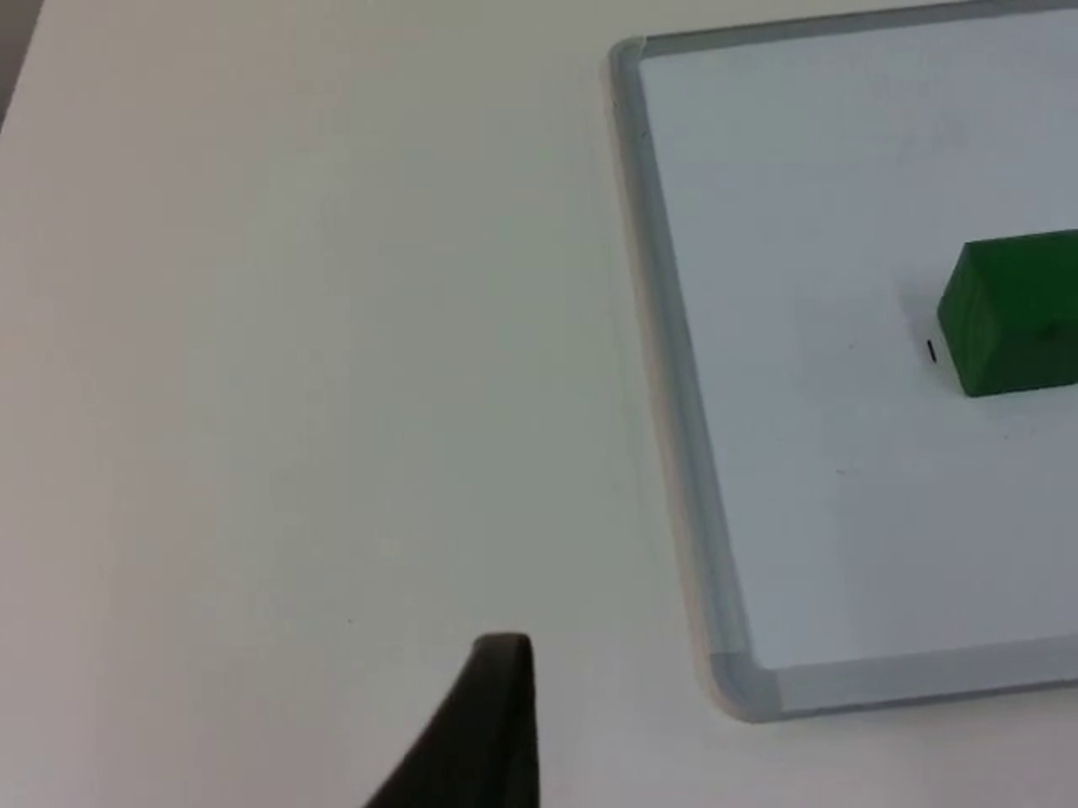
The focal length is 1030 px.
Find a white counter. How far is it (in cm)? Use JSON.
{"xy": [304, 339], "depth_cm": 49.5}
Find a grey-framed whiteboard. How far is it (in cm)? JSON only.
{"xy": [674, 421], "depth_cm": 45.9}
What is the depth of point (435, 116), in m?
0.57
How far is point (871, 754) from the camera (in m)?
0.38
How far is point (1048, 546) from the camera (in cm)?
41.7
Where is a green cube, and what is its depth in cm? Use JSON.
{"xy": [1014, 313], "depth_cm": 41.3}
